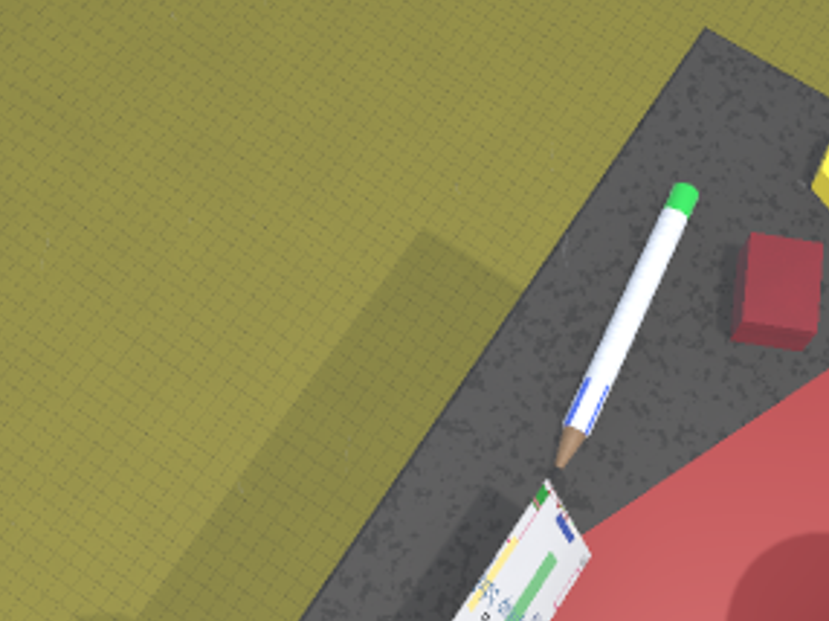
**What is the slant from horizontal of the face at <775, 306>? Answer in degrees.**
0

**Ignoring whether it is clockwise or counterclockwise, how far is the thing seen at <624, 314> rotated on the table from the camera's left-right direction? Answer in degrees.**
63

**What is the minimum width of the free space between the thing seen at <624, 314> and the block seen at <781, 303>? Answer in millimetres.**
23

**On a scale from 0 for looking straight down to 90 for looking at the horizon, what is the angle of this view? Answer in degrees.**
19

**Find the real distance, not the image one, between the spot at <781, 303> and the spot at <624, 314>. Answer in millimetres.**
57

